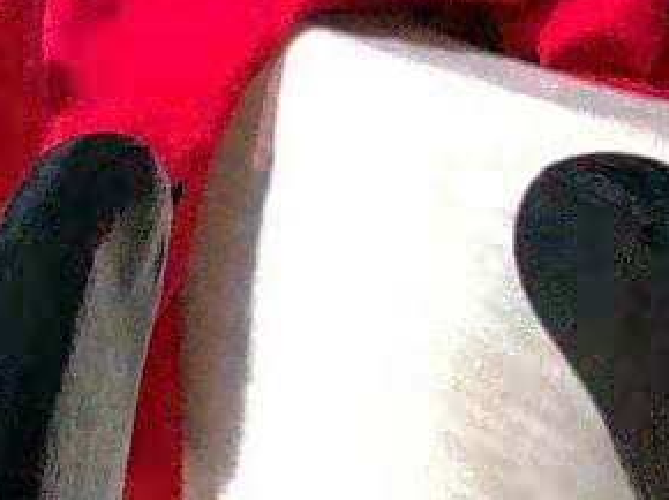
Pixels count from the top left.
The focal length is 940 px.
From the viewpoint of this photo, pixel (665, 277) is 8 cm away.
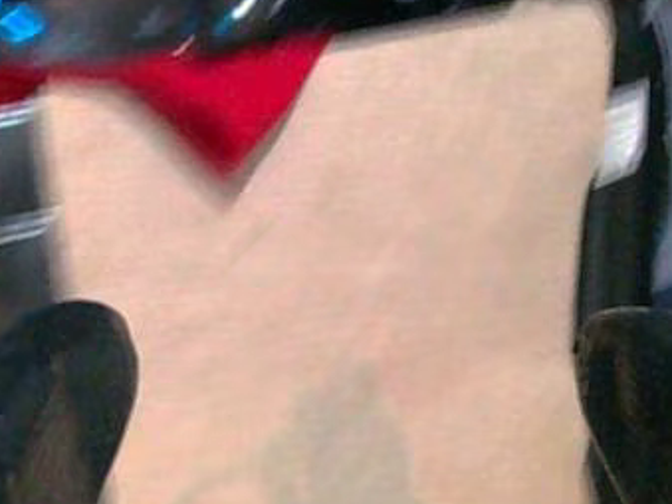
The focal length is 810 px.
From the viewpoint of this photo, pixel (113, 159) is 30 cm away.
